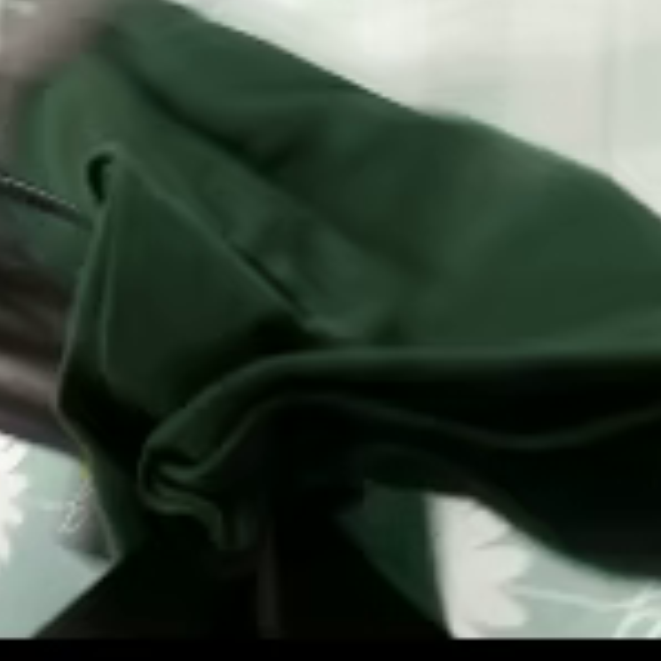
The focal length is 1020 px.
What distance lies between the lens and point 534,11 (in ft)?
1.396

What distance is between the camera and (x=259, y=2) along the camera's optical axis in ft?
1.670

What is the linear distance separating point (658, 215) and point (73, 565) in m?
0.345

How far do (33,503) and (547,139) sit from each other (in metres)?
0.340

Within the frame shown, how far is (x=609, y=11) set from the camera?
40.8 cm

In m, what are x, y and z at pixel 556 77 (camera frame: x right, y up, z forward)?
(0.090, 0.101, 0.417)

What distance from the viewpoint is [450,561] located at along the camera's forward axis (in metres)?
0.418

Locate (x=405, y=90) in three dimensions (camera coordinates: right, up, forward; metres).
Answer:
(0.033, 0.106, 0.454)

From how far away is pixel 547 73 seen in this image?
16.51 inches

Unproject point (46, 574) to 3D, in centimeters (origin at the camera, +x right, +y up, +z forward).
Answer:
(-15.6, -13.5, 54.9)

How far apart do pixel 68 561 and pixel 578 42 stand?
0.361 m

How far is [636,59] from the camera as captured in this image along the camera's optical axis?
0.400m

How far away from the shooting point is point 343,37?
47.8cm

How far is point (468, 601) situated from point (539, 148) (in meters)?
0.182

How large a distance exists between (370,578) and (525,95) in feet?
1.025

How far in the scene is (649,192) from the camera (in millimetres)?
391

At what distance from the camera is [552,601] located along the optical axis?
15.50 inches
